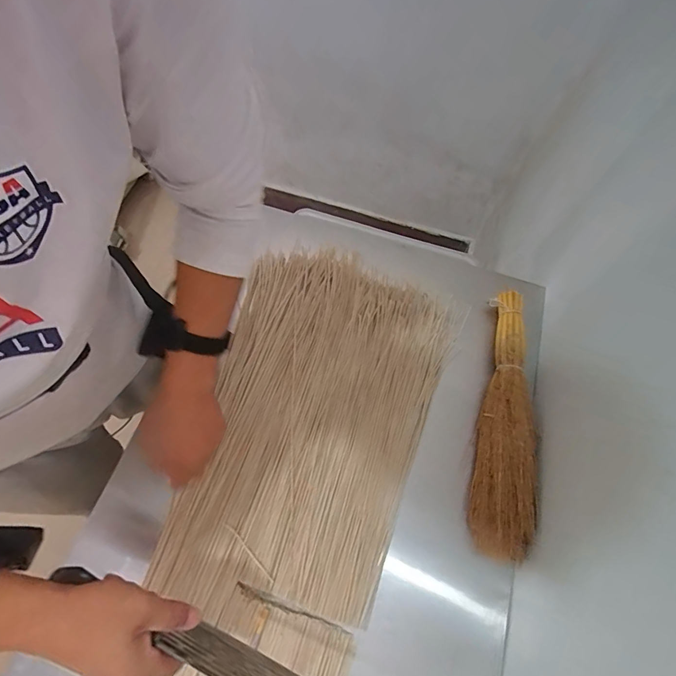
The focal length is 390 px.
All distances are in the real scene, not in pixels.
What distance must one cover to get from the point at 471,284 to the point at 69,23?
30.01 inches

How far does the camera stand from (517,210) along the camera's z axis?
1310mm

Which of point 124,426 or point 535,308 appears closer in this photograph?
point 535,308

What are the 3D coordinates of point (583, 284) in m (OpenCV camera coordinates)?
(0.862, -0.190, 1.362)

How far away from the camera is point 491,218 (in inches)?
55.03

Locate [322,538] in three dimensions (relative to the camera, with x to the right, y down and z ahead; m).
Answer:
(-0.022, 0.279, 0.538)

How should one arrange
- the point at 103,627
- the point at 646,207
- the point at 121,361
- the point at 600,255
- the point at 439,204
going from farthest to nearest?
the point at 439,204 > the point at 600,255 > the point at 646,207 > the point at 121,361 > the point at 103,627

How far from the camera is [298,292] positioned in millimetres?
672

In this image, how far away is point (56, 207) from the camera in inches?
9.40

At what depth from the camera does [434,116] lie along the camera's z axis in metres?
1.14

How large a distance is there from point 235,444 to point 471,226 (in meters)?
1.26

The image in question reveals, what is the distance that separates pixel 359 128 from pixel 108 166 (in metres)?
1.27

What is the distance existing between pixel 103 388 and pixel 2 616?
27.0 centimetres

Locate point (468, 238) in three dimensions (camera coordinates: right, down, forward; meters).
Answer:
(0.516, -0.393, 1.526)

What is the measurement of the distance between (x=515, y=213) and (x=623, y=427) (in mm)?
752

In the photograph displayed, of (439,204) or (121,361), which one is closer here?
(121,361)

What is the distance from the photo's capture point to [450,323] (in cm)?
68.6

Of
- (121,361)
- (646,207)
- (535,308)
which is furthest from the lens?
(646,207)

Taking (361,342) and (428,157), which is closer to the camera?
(361,342)

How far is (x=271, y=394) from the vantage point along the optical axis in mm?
606

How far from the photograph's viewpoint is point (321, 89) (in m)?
1.28

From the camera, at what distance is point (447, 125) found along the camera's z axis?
1.14 m

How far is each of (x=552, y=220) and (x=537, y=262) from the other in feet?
0.69
